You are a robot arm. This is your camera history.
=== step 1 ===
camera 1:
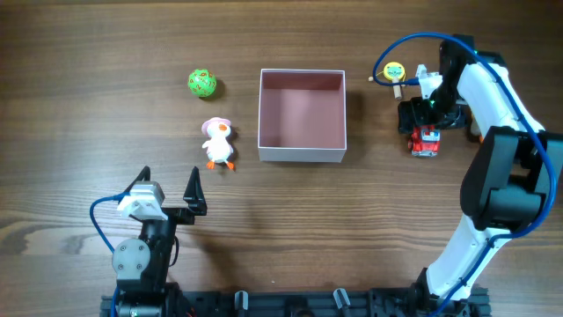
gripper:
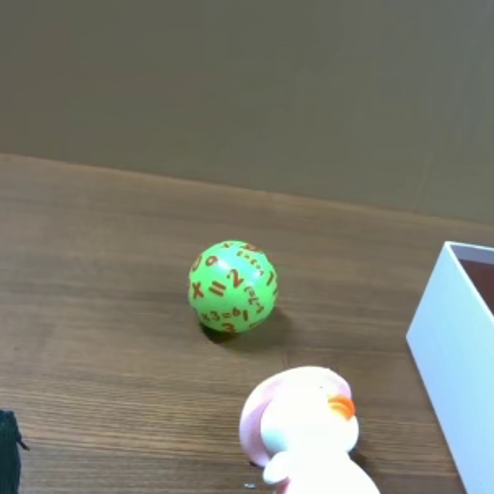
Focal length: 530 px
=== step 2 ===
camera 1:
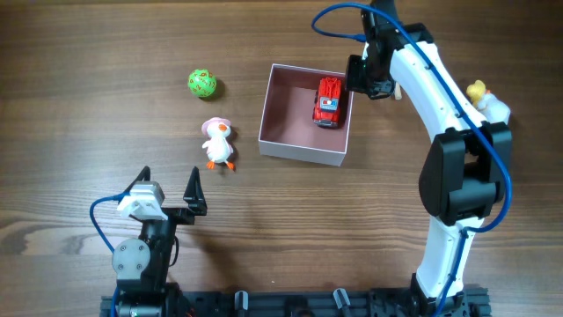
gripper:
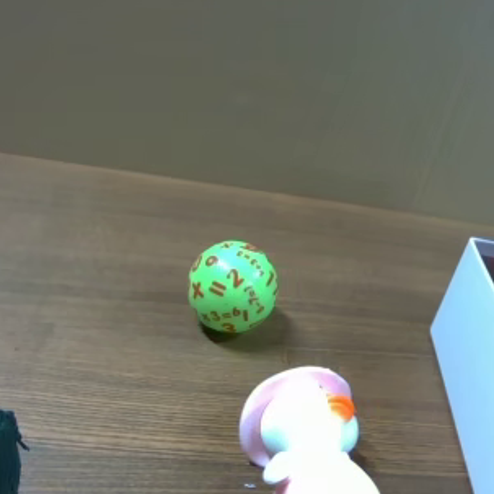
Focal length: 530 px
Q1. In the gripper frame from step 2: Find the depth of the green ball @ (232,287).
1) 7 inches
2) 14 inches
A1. 2

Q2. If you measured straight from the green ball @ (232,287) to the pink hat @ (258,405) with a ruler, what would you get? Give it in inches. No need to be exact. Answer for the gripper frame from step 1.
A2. 4 inches.

